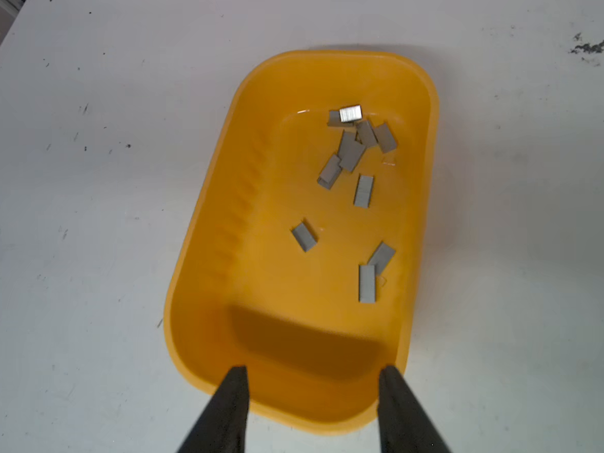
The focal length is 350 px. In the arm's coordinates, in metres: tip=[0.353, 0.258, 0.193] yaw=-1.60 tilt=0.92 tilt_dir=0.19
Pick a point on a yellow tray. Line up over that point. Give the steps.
Yellow tray: pixel (242, 212)
Spot straight below the gripper: (377, 361)
Offset right in the image ≈ -0.107 m
Offset up in the image ≈ 0.112 m
Image right, in the arm's axes = (cos(yaw), sin(yaw)) = (cos(-1.60), sin(-1.60)) = (-0.029, -1.000)
Image up, in the arm's axes = (-sin(yaw), cos(yaw)) = (1.000, -0.029)
Move = offset right × image right + offset up × image up = -0.107 × (-0.029, -1.000) + 0.112 × (1.000, -0.029) = (0.115, 0.104) m
New position = tip + move = (0.353, 0.258) + (0.115, 0.104) = (0.468, 0.362) m
Distance to move = √(0.115² + 0.104²) = 0.155 m
Lined up to begin with (within 0.02 m)? 0.155 ≥ 0.02, so no
